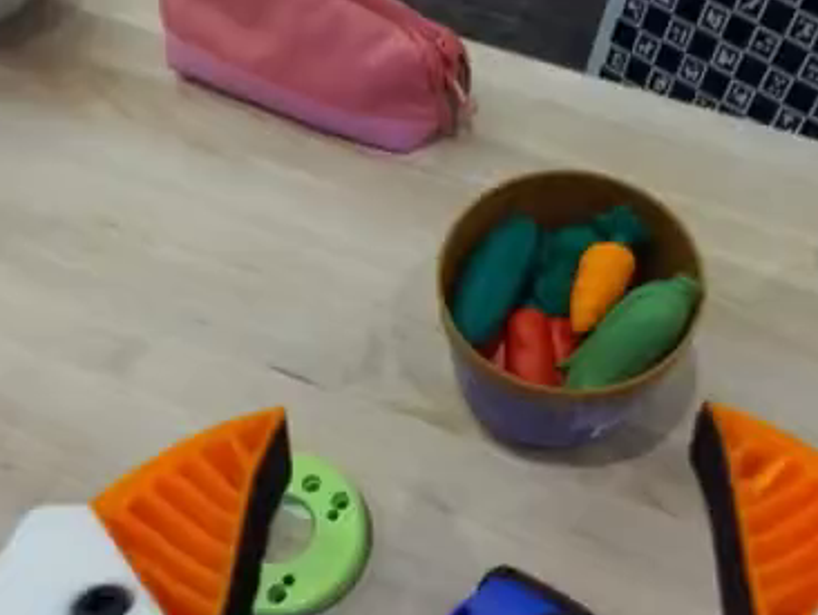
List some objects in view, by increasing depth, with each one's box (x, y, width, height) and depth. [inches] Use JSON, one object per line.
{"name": "green toy cucumber", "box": [561, 275, 139, 114], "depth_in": 16.2}
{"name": "purple bowl", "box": [438, 170, 268, 277], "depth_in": 16.6}
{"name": "orange toy carrot", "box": [570, 242, 65, 91], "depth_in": 16.9}
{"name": "red toy vegetable", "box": [503, 306, 74, 81], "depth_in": 17.3}
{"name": "green toy cucumber", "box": [451, 215, 90, 132], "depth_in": 17.3}

